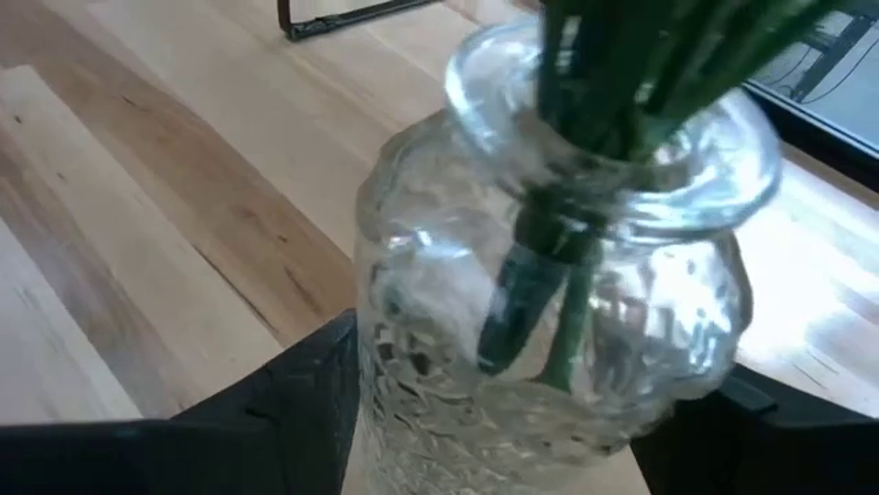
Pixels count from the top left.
Quick sanity check: is the vase at (474, 431) closer than 0.7 inches to the end effector tips? (yes/no)
Answer:
no
